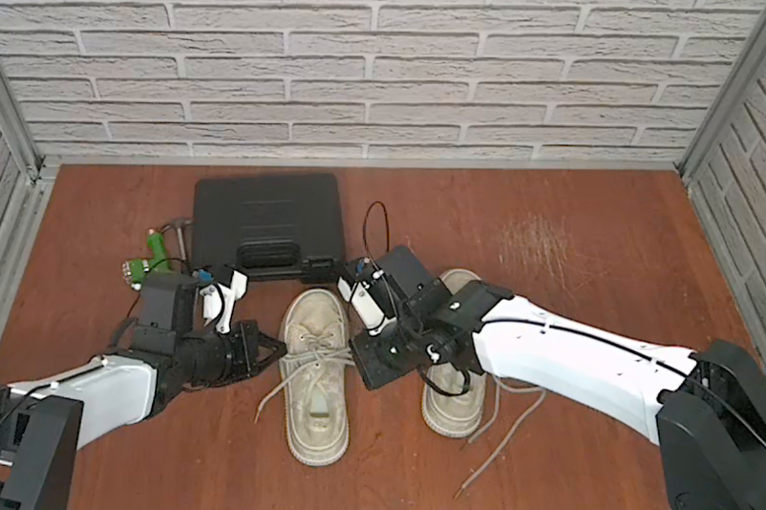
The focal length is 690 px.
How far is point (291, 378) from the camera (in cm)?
91.9
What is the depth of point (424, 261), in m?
1.10
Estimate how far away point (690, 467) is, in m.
0.48
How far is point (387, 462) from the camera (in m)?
0.90
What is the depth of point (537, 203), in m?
1.18
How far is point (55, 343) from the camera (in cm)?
99.5
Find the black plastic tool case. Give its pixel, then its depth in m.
(281, 222), 1.101 m
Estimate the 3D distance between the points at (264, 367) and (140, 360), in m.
0.21
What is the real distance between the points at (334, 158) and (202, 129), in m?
0.24
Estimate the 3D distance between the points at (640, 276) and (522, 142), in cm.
31.1
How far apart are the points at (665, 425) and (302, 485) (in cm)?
51.8
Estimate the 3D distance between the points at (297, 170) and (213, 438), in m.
0.50
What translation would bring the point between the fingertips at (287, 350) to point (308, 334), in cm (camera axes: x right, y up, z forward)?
2.7, 1.5, 4.3
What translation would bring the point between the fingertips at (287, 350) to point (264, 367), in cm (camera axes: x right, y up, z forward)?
-2.5, -1.0, -5.8
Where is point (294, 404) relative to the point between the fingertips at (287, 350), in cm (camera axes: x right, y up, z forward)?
1.1, -6.5, -2.3
